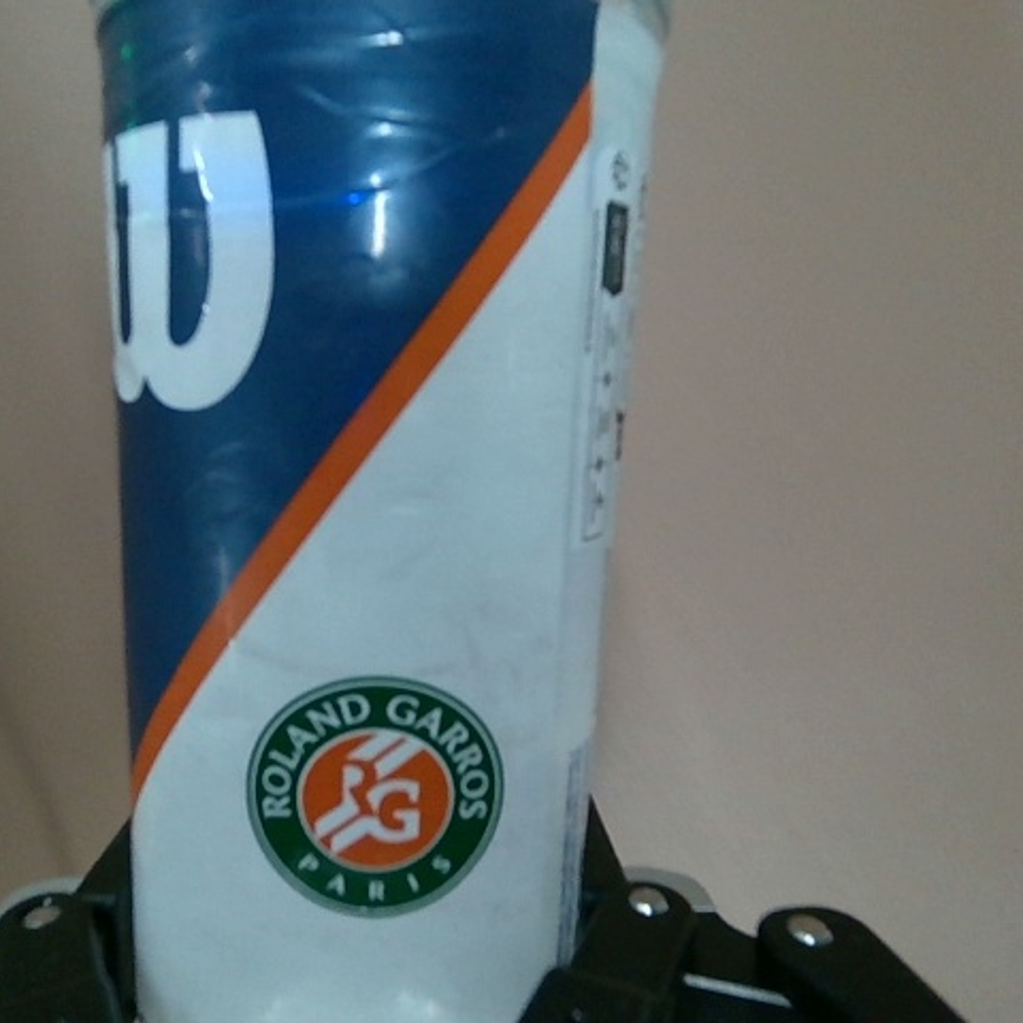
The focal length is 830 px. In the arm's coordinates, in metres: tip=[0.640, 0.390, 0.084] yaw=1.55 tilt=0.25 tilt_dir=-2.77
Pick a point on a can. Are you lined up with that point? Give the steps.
Can: at (367, 512)
Where the gripper would land: (368, 815)
Offset right in the picture ≈ 0.013 m
Offset up in the picture ≈ 0.050 m
Picture right, in the arm's axes = (cos(yaw), sin(yaw)) = (cos(1.55), sin(1.55)) = (0.021, 1.000)
Picture up, in the arm's axes = (-sin(yaw), cos(yaw)) = (-1.000, 0.021)
Move = offset right × picture right + offset up × picture up = 0.013 × (0.021, 1.000) + 0.050 × (-1.000, 0.021) = (-0.050, 0.014) m
New position = tip + move = (0.640, 0.390) + (-0.050, 0.014) = (0.590, 0.404) m
Distance to move = √((-0.050)² + 0.014²) = 0.052 m
Lined up (within 0.02 m)? 0.052 ≥ 0.02, so no
